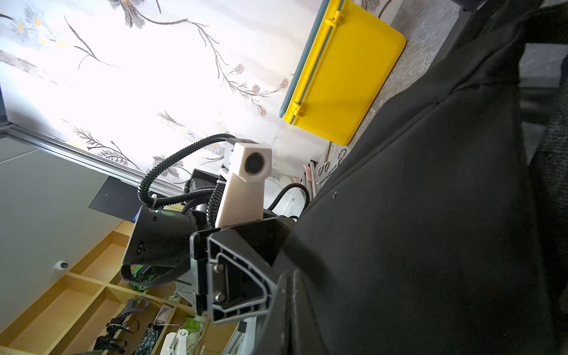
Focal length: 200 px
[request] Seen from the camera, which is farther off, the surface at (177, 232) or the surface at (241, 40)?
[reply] surface at (241, 40)
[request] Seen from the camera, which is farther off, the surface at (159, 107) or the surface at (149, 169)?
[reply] surface at (149, 169)
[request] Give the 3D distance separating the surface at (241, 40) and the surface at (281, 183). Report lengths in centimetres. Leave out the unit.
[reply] 42.3
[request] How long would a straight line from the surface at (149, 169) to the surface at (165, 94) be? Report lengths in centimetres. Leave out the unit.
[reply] 27.4
